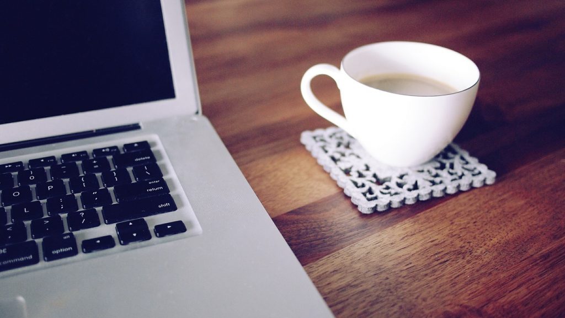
[INFO] camera-to-ceramic mug distance: 42.0 cm
[INFO] depth at the lace coaster located at (393,179): 45.4 cm
[INFO] the arrow key located at (133,231) range from camera: 38.0 cm
